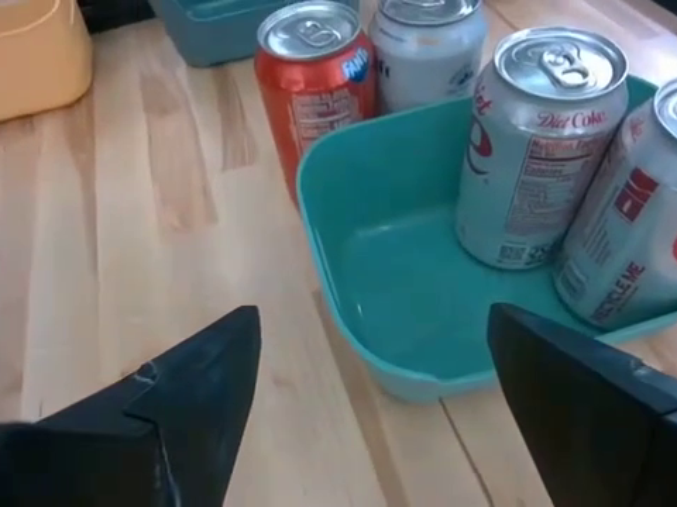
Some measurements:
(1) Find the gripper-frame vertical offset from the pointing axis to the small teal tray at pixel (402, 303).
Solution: You'd move 0.066 m down.
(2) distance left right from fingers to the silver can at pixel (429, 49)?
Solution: My estimate is 0.032 m right.
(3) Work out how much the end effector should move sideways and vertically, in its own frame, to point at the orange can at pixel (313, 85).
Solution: The gripper should go 0.027 m left and 0.054 m up.
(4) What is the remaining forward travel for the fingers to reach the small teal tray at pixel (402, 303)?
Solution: Something like 0.145 m.
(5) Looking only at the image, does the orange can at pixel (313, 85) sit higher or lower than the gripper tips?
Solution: The orange can at pixel (313, 85) is higher in the image.
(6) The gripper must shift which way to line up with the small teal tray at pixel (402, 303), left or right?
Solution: Right, as far as I can tell.
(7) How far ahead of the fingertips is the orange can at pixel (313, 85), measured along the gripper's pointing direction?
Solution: The orange can at pixel (313, 85): 0.150 m.
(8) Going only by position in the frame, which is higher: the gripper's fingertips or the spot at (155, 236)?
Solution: In the frame, the spot at (155, 236) appears higher than the gripper's fingertips.
